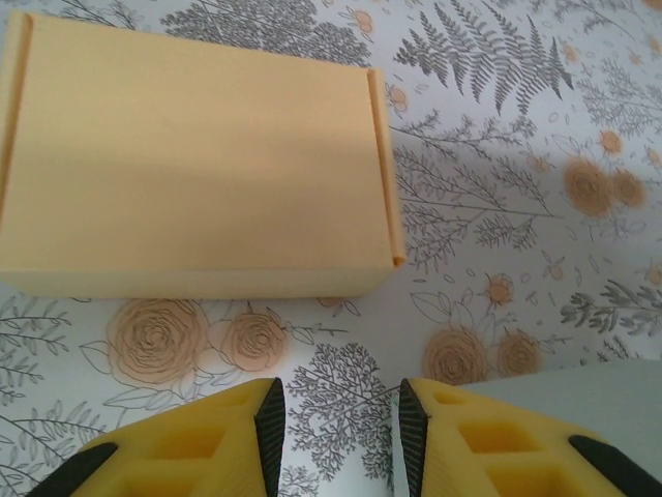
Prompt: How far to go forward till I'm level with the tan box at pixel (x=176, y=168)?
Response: 3.2in

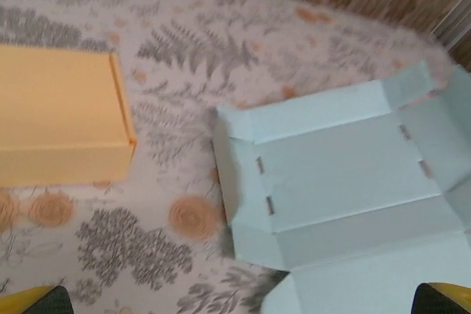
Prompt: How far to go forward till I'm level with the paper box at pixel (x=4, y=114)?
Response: 7.0in

